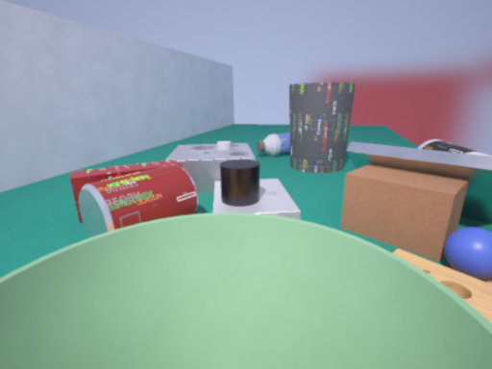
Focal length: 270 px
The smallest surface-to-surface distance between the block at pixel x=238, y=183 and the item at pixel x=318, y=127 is 139 millimeters.
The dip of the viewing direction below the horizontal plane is 18 degrees.
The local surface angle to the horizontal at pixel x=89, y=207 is 90 degrees.
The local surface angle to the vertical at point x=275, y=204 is 90 degrees.
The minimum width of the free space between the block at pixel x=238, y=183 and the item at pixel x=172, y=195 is 20 millimeters.
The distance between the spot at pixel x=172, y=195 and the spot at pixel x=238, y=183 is 80 millimeters.
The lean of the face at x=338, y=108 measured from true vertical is 2 degrees.
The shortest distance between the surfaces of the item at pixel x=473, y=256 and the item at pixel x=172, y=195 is 255 millimeters.
